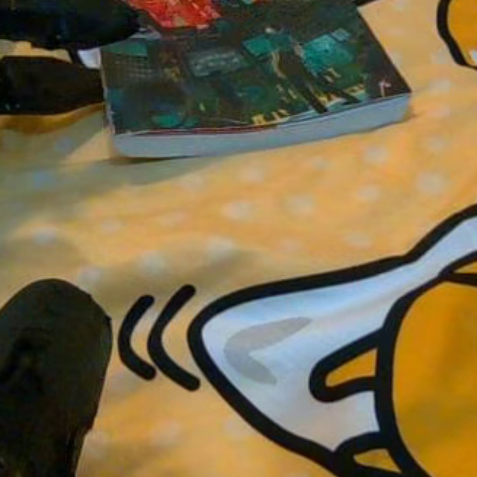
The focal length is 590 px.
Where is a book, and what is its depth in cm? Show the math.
Pixel: (233, 41)
Edges: (101, 55), (358, 11)
Size in the image = √((358 − 101)² + (55 − 11)²) = 261 px
Real size ≈ 14.0 cm
Distance = focal length × real size / size in the image = 590 × 14.0 / 261 = 31.6 cm
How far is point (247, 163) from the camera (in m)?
0.275
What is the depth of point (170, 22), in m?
0.324
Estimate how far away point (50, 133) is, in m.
0.299
